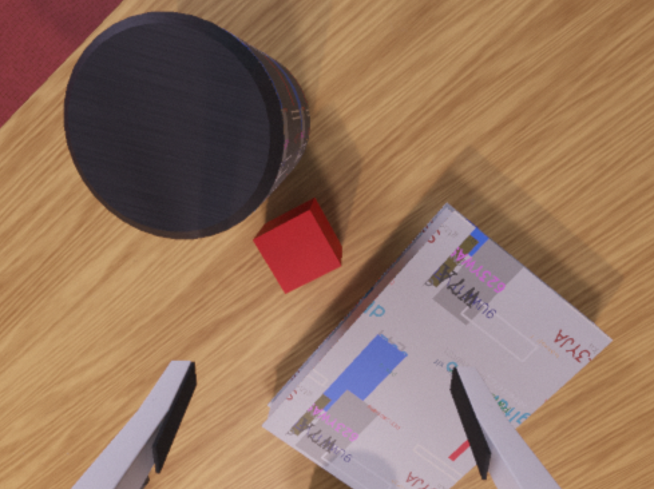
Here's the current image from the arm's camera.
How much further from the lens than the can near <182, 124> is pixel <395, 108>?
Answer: 100 millimeters
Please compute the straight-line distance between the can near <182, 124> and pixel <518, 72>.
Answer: 180 millimeters
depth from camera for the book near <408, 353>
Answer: 269 millimeters
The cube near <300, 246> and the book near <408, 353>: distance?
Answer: 90 millimeters
